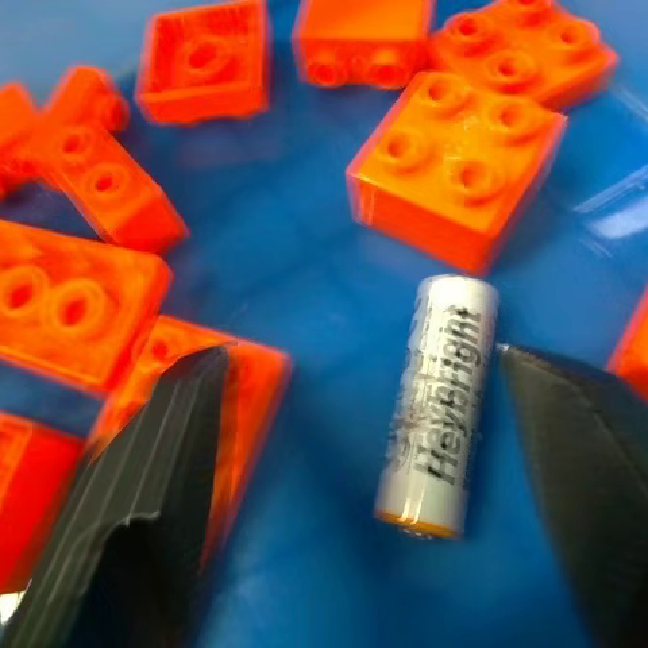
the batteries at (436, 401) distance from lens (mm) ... 97
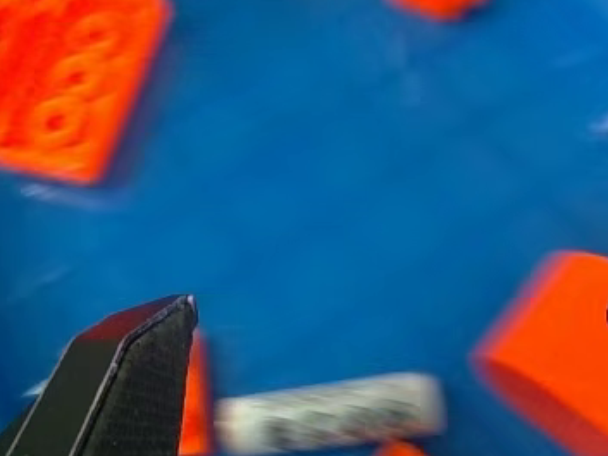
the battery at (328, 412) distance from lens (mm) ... 141
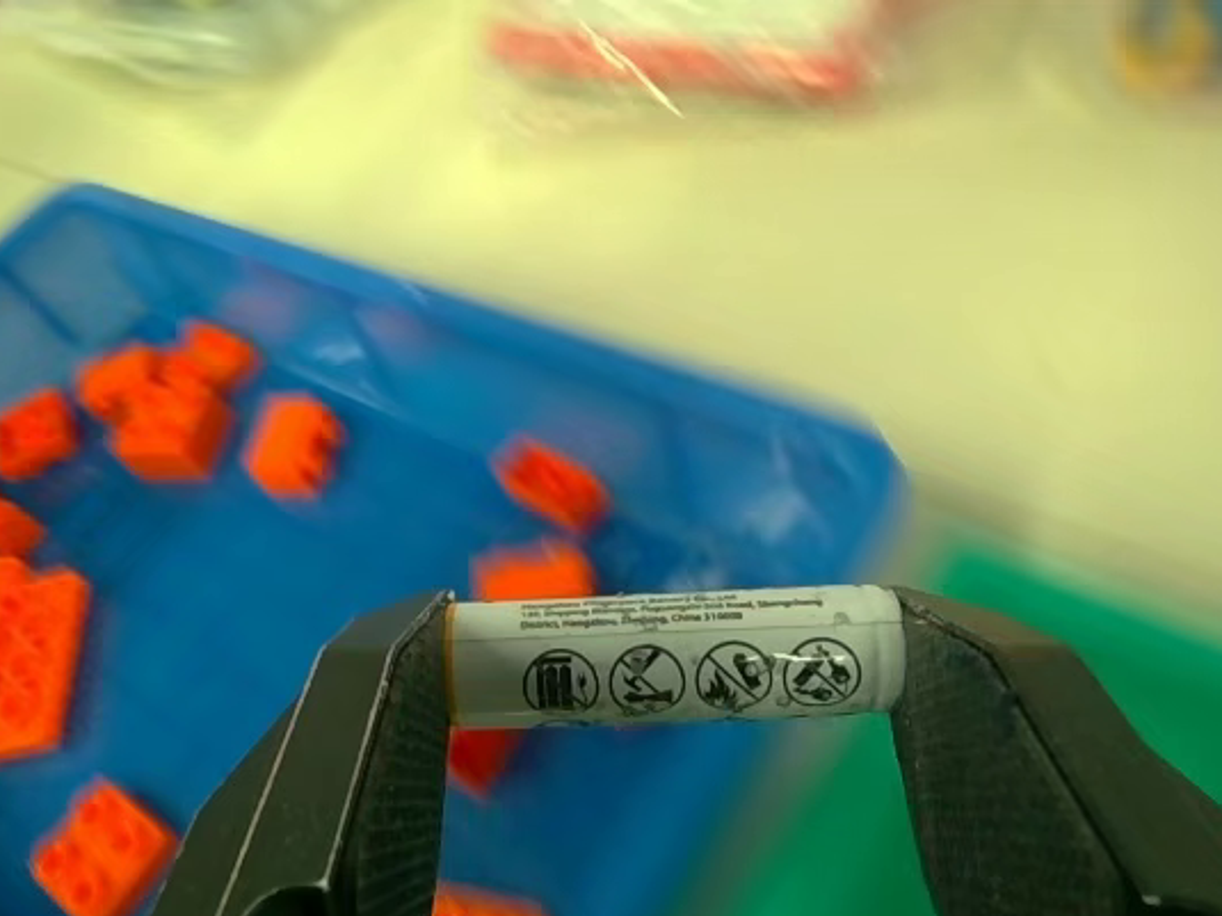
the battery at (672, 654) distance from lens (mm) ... 94
